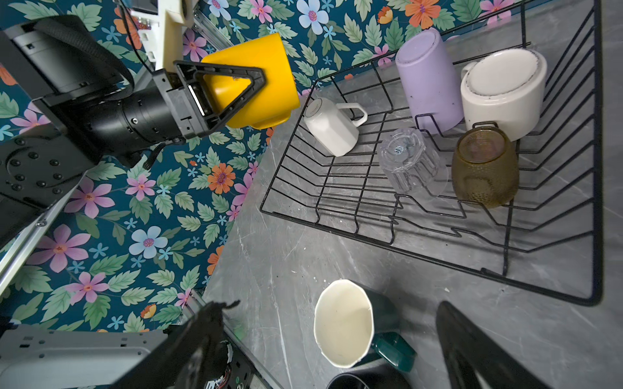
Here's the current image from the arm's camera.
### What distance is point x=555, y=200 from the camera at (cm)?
26.6 cm

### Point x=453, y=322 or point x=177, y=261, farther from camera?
point x=177, y=261

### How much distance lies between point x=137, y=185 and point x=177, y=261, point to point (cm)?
24.8 cm

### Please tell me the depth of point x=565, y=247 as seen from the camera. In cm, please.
24.5 cm

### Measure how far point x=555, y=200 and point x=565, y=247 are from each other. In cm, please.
5.4 cm

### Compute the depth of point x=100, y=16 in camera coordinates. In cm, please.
56.1 cm

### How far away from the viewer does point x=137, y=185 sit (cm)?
62.3 cm

